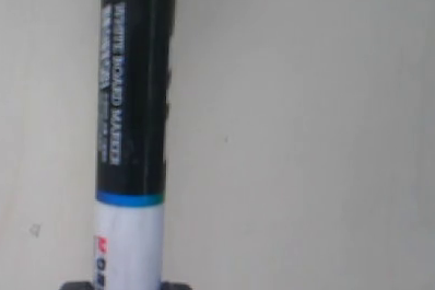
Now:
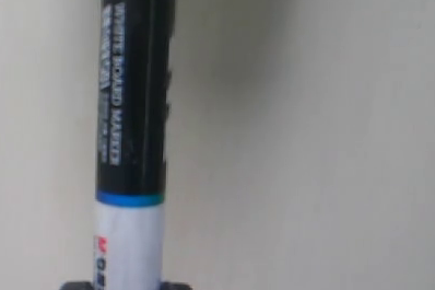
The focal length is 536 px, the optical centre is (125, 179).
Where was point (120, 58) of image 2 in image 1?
moved
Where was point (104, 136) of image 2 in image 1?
moved
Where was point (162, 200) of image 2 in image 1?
moved
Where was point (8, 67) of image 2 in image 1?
out of view
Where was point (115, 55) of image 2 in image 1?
moved
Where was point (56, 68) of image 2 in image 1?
out of view
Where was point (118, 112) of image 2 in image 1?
moved
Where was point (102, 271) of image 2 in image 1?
moved
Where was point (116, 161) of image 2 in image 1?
moved
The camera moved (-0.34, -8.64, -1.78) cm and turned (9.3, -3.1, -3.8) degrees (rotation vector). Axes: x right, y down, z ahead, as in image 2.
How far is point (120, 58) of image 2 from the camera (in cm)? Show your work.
Same point in image 1: it moved, so can't triangulate
Estimated depth ≈ 10.0 cm
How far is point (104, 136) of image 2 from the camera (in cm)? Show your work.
Same point in image 1: it moved, so can't triangulate
Estimated depth ≈ 10.6 cm
